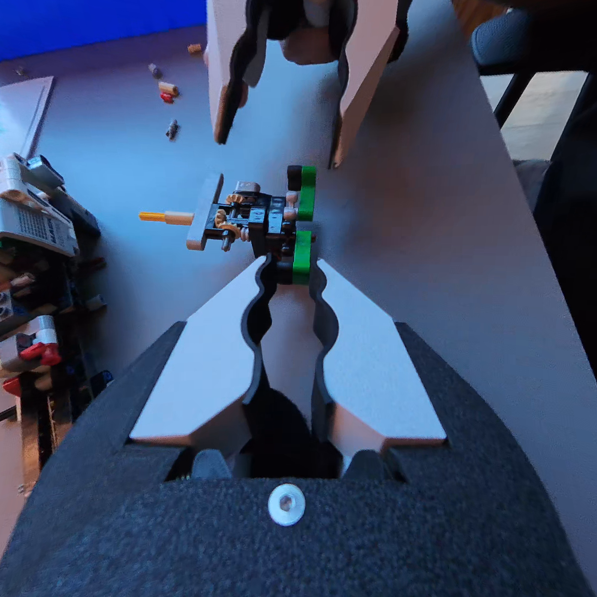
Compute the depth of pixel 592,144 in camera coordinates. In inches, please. About 8.9in.
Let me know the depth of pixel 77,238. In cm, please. About 20.8cm.
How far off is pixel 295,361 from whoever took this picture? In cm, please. About 16.2cm.
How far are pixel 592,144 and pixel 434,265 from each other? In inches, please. About 6.9in.
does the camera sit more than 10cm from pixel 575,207 Yes.
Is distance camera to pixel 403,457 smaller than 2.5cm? No.
